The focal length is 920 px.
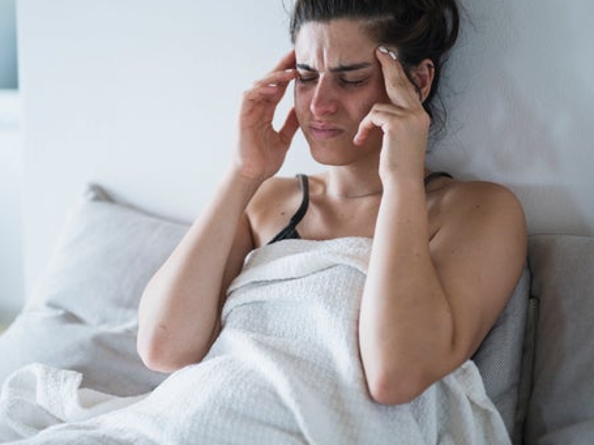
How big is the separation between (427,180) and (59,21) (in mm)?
1046

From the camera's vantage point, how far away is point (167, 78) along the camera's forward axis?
204cm

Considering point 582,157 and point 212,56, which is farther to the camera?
point 212,56

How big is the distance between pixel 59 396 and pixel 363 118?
710 millimetres

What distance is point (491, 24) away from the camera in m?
1.68

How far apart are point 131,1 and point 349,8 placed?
713 millimetres

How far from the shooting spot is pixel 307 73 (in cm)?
159

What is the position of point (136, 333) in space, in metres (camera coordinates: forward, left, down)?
(1.76, 0.31, 0.21)

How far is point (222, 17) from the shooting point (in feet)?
6.45

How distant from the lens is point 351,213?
165cm

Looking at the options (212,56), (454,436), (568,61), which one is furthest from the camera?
(212,56)

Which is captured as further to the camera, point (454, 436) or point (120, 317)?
point (120, 317)

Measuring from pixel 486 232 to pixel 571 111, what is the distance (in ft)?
1.12

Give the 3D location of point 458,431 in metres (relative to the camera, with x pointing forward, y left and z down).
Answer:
(1.38, -0.24, 0.31)

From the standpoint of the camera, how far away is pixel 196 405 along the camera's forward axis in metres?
1.34

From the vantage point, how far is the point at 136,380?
1.70 metres

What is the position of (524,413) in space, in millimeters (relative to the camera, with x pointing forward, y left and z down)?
(1525, -373, 313)

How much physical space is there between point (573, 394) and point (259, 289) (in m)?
0.52

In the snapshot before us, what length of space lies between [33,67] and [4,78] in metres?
1.84

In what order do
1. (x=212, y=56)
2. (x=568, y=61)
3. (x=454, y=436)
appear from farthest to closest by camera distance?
(x=212, y=56), (x=568, y=61), (x=454, y=436)

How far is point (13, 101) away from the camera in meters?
3.57

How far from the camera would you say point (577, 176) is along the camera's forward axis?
1.65 meters

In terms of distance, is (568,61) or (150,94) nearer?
(568,61)
